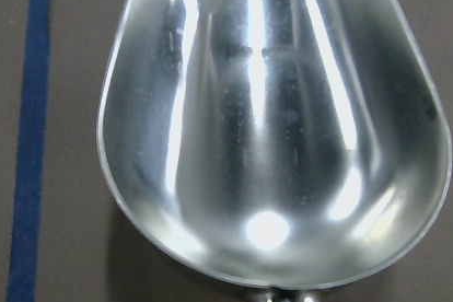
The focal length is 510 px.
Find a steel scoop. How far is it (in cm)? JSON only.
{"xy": [274, 137], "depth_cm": 16.8}
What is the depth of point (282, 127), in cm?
16.9
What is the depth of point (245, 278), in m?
0.149
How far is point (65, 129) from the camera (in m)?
0.186
